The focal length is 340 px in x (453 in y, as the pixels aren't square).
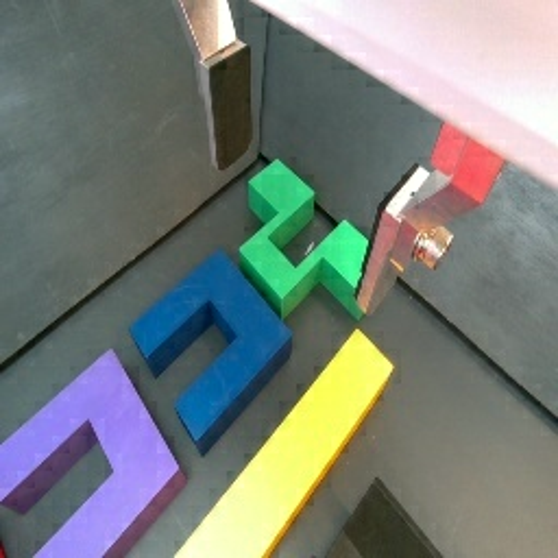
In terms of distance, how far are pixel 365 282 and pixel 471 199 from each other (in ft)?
0.150

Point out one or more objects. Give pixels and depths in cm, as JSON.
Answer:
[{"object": "green block", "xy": [284, 280], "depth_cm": 31.4}]

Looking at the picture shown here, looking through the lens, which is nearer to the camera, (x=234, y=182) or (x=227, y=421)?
(x=227, y=421)

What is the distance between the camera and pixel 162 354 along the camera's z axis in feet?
0.956

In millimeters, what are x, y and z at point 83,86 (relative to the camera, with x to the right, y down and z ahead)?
(-180, -140, 322)

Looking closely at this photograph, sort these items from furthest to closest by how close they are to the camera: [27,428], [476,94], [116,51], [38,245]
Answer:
[116,51] > [38,245] > [27,428] > [476,94]

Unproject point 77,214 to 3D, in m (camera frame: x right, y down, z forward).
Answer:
(-0.187, -0.048, 0.325)

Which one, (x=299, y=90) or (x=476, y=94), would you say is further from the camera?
(x=299, y=90)

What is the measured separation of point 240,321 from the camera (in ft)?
0.961

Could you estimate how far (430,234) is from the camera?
0.365 ft

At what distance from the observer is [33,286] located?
12.19 inches

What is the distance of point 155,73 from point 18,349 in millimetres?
242

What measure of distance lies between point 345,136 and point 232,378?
0.772 ft

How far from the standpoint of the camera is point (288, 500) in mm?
223

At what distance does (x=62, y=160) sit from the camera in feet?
1.039

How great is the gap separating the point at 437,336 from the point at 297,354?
0.438ft

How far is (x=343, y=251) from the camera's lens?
0.329m

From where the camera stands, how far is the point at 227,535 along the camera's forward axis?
0.214 meters
